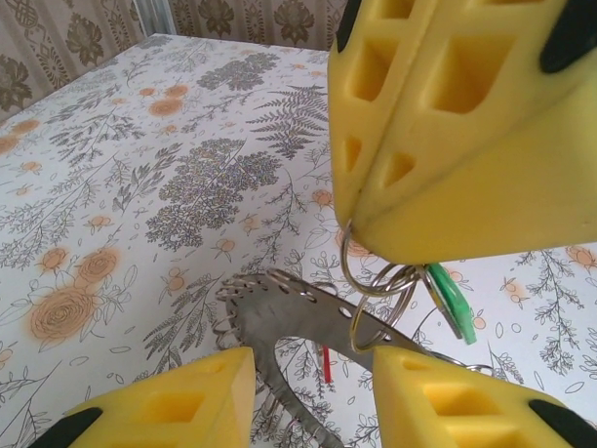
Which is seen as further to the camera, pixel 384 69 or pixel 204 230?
pixel 204 230

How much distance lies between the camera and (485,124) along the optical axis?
0.144ft

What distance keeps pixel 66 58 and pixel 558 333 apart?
0.67m

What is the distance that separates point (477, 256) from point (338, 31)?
0.05m

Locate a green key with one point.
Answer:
(451, 303)

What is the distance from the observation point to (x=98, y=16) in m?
0.59

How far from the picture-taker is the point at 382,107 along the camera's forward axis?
0.196ft

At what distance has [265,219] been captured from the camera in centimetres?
31.8

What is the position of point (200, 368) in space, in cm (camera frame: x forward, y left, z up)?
(7.9, 2.0, -3.0)

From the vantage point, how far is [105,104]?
1.554ft

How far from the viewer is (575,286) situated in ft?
0.84

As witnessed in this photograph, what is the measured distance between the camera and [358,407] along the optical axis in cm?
21.0

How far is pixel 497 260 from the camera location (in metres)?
0.28

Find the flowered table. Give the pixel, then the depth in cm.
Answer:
(138,183), 36.0 cm

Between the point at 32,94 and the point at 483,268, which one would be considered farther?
the point at 32,94

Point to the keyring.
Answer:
(349,272)

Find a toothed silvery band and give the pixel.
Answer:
(285, 299)

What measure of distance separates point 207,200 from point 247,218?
0.146 ft

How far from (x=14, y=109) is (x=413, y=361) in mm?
606

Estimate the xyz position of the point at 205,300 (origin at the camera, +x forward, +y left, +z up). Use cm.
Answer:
(26.5, 6.5, -5.3)

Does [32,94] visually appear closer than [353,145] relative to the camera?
No
